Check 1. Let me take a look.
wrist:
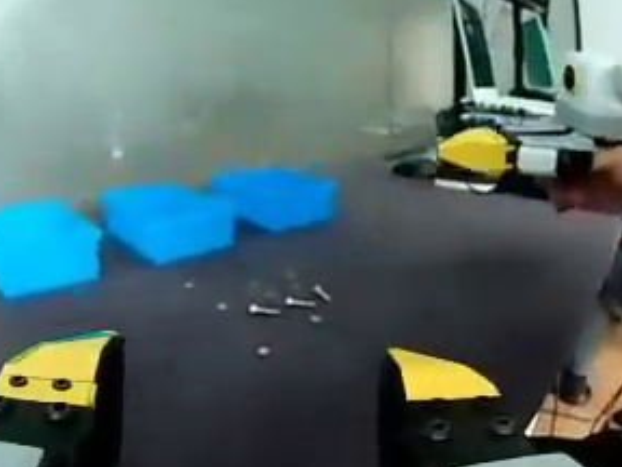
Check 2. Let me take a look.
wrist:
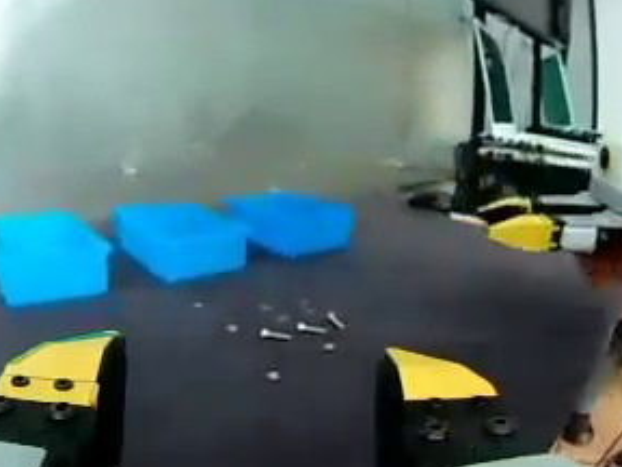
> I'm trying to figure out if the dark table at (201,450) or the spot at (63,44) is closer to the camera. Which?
the dark table at (201,450)
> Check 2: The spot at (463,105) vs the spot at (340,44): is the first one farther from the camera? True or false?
true
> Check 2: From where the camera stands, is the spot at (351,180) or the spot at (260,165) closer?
the spot at (260,165)
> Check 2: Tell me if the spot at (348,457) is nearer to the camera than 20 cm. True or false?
false
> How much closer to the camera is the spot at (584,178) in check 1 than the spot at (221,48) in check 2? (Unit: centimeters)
44.4 cm
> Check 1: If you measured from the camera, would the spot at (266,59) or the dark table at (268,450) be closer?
the dark table at (268,450)
